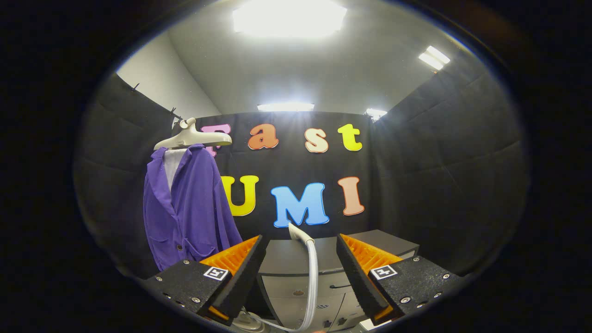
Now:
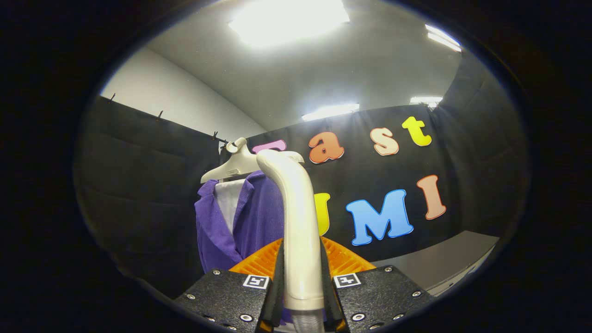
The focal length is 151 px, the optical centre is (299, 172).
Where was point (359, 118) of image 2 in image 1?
[300, 117]
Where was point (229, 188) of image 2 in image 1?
[174, 154]
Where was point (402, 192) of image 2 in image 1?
[321, 186]
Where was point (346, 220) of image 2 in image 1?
[270, 203]
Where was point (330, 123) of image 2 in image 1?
[274, 117]
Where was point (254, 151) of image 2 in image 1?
[202, 130]
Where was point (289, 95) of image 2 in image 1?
[251, 84]
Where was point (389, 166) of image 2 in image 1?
[314, 162]
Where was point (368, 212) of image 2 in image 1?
[289, 198]
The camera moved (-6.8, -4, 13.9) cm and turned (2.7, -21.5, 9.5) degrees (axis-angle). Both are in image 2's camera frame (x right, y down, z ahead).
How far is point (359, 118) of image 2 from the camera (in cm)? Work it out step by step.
Same point in image 1: (300, 117)
Lens distortion: too large to triangulate
Depth ≈ 98.0 cm
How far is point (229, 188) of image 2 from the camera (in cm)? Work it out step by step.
Same point in image 1: (174, 154)
Lens distortion: too large to triangulate
Depth ≈ 38.7 cm
